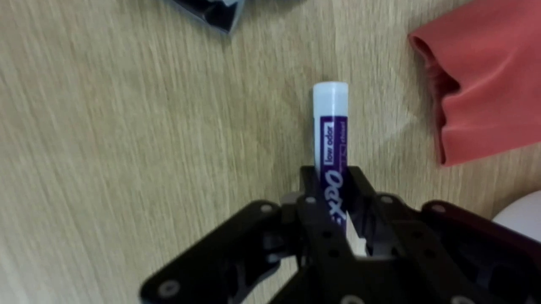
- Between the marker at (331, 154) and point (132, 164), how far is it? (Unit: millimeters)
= 104
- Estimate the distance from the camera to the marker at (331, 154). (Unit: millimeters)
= 159
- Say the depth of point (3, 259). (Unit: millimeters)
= 168
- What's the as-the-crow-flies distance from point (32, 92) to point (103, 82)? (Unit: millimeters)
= 33
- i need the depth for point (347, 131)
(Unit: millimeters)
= 162
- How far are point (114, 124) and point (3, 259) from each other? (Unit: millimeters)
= 99
